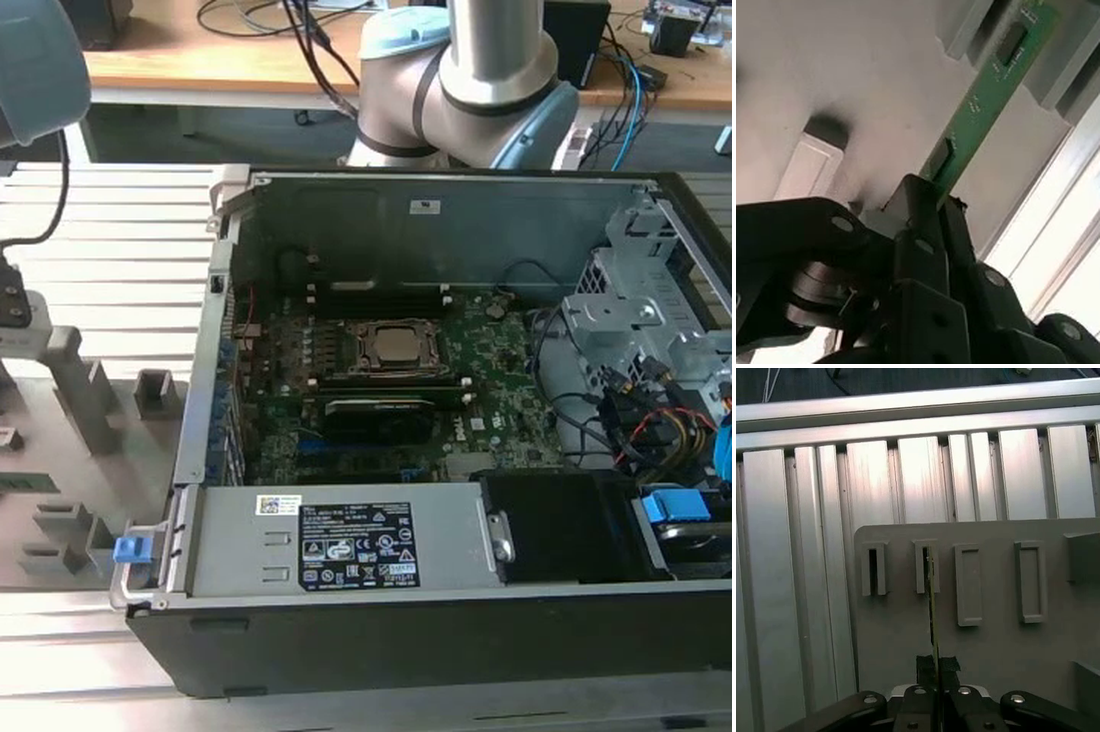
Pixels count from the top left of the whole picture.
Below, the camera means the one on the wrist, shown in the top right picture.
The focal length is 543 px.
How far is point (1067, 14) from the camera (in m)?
0.185
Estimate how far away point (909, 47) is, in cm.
19.3
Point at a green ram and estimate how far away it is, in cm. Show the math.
Location: (991, 90)
Edge pixels: (932, 182), (1047, 4)
Apparent size = √((1047 - 932)² + (182 - 4)²) = 212 px
Actual size ≈ 5.6 cm
Depth = focal length · actual size / apparent size = 543 · 5.6 / 212 = 14.3 cm
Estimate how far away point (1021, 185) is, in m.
0.221
